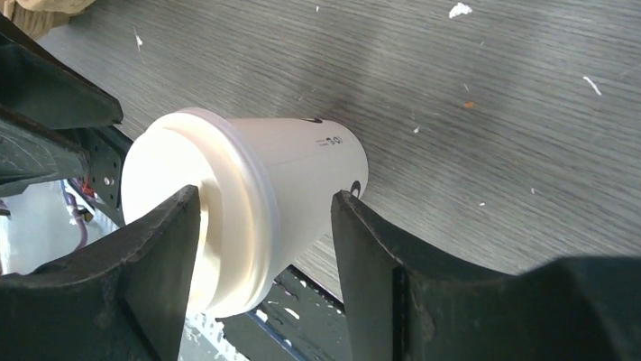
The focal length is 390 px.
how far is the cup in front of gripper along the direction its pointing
1.2 centimeters
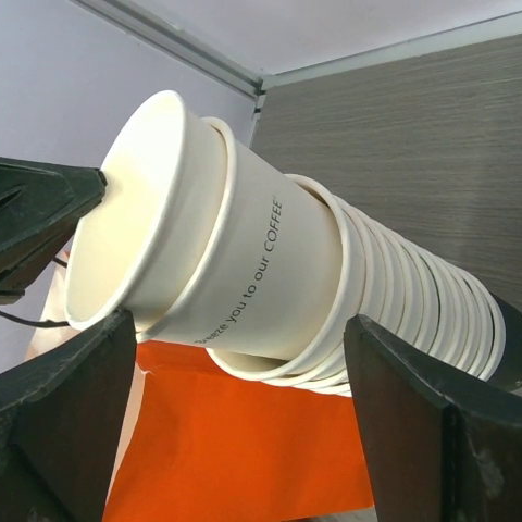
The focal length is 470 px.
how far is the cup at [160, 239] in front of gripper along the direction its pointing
1.1 centimeters
